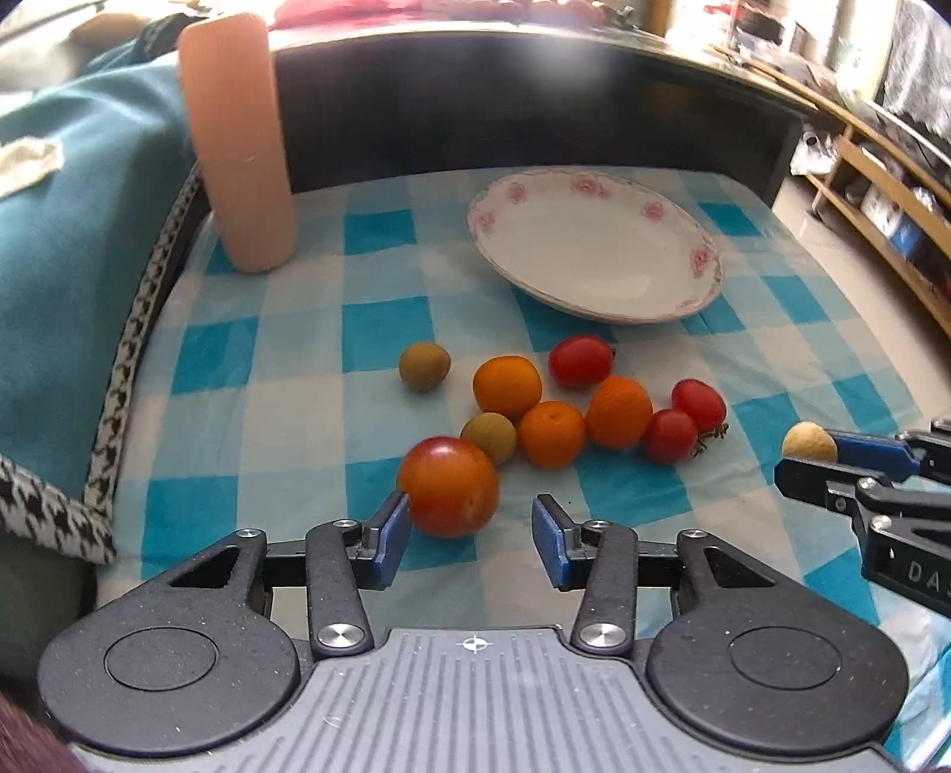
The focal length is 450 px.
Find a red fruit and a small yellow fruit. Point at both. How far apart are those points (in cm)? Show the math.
Red fruit: at (582, 361), depth ≈ 23.1 cm
Small yellow fruit: at (493, 433), depth ≈ 20.6 cm
Difference in the image plane ≈ 6.0 cm
Depth difference = 23.1 - 20.6 = 2.5 cm
Straight-line distance = √(difference in the image plane² + depth difference²) = √(6.0² + 2.5²) = 6.5 cm
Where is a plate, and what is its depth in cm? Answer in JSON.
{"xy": [595, 245], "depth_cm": 31.4}
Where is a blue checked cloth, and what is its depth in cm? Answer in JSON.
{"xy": [275, 414], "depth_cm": 22.5}
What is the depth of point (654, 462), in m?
0.22
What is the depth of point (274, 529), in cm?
18.8
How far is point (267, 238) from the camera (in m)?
0.27
